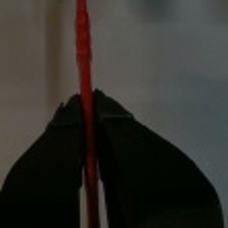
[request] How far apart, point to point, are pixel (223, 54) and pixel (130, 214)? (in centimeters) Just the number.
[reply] 14
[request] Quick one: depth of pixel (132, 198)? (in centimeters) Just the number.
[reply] 8
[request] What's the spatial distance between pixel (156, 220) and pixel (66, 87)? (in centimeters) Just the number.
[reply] 13
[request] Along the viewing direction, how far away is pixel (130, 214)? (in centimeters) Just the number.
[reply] 8
